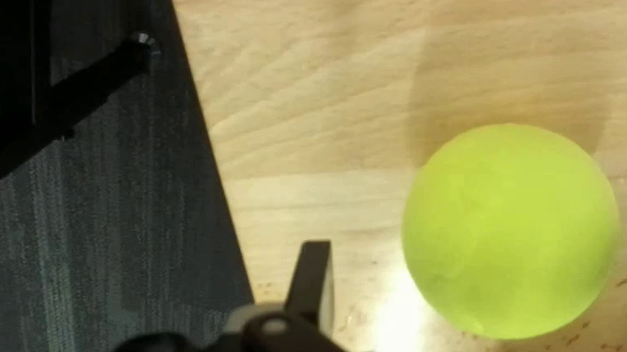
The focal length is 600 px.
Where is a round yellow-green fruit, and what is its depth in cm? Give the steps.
Position in the image: (511, 230)
Edges: (479, 335), (541, 128)
Span in the image = √((541 - 479)² + (335 - 128)²) = 216 px
Physical span ≈ 5.7 cm
Depth = focal length · physical span / span in the image = 600 · 5.7 / 216 = 15.8 cm
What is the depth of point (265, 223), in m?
0.209
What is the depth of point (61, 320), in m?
1.275
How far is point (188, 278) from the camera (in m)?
1.193
